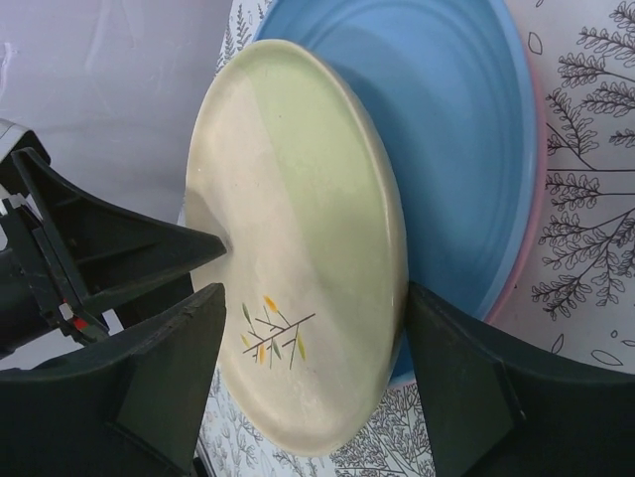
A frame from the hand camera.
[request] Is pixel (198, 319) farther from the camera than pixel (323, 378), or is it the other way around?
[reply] Between pixel (323, 378) and pixel (198, 319), the one that lies farther from the camera is pixel (323, 378).
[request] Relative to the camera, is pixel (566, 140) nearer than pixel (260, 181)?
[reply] Yes
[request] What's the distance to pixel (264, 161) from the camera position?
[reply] The z-distance from the camera to pixel (264, 161) is 203 mm.
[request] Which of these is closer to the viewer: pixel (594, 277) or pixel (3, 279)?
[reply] Of pixel (594, 277) and pixel (3, 279), the shallower in depth is pixel (594, 277).
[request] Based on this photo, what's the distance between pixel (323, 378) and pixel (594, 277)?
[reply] The distance separating pixel (323, 378) and pixel (594, 277) is roughly 114 mm.
